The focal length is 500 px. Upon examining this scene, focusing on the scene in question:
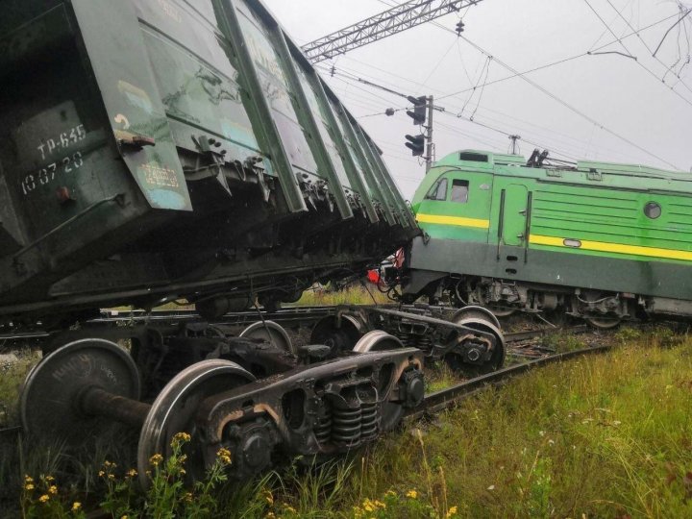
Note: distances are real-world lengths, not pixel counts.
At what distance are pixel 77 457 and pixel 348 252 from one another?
4.43 metres

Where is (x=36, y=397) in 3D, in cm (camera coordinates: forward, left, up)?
(284, 176, -78)

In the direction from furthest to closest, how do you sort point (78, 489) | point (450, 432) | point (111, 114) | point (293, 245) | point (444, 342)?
point (444, 342)
point (293, 245)
point (450, 432)
point (78, 489)
point (111, 114)

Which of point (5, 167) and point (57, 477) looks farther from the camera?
point (57, 477)

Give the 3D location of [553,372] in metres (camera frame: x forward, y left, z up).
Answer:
(5.60, -2.32, -1.27)

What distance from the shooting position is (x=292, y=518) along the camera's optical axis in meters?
2.37

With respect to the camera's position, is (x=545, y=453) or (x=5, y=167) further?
(x=545, y=453)

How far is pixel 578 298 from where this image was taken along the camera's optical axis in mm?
10805

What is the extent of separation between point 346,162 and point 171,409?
3.56 metres

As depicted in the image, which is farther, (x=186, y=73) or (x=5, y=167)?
(x=186, y=73)

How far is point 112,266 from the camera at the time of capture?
106 inches

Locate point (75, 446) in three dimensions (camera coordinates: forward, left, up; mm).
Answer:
(2916, 1579, -1091)

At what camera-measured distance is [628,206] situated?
1074 centimetres

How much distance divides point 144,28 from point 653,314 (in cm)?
1153

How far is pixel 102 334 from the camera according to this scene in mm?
3174

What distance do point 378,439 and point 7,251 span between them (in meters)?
2.45

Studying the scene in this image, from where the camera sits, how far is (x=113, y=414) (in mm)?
2723

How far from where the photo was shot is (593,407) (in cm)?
429

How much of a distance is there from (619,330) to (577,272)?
1635mm

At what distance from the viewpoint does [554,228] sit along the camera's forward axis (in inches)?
421

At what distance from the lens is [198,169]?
2.39 m

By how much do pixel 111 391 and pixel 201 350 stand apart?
638 mm

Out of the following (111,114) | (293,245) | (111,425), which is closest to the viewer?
(111,114)
